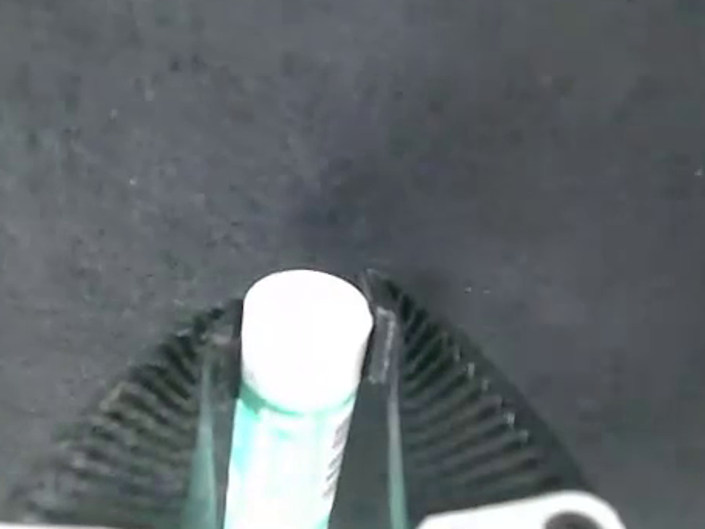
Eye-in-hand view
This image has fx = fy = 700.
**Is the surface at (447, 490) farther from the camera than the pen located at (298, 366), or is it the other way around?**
The pen located at (298, 366)

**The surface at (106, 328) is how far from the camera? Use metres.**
0.146 metres

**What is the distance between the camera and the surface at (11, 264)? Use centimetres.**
13.9 centimetres

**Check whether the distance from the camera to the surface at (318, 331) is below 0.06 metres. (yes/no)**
No

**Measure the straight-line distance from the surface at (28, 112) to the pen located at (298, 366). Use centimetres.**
6.6 centimetres

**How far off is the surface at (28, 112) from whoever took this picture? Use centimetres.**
12.4 centimetres

